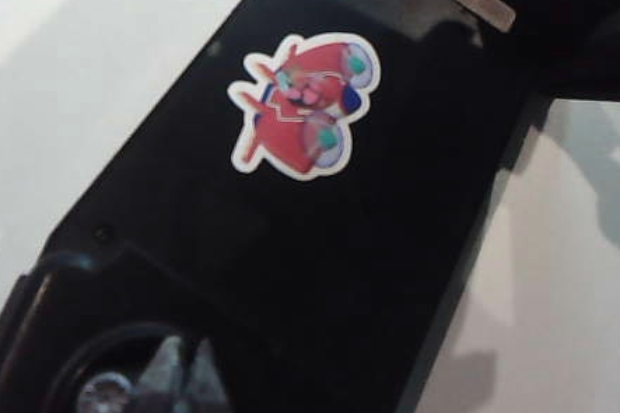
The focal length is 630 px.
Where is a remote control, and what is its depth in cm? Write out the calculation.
Pixel: (335, 199)
Edge pixels: (201, 50), (470, 267)
Span in the image = sqrt((470 - 201)^2 + (267 - 50)^2) = 346 px
Real span ≈ 8.7 cm
Distance from the camera = focal length * real span / span in the image = 630 * 8.7 / 346 = 15.8 cm
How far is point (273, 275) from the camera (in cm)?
14.1
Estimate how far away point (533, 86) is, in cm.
18.7
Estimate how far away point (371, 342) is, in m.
0.142
